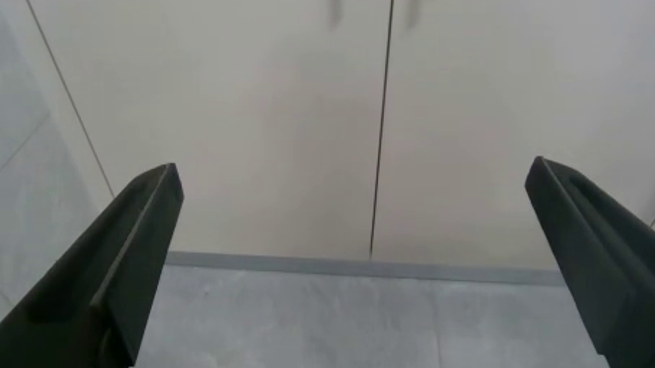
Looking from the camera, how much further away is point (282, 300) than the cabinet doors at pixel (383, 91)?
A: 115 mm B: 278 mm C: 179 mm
B

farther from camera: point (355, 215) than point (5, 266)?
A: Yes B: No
A

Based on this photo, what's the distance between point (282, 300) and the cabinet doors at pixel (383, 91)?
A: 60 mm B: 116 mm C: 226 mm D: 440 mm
D

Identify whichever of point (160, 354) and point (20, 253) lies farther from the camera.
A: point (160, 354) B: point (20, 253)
A

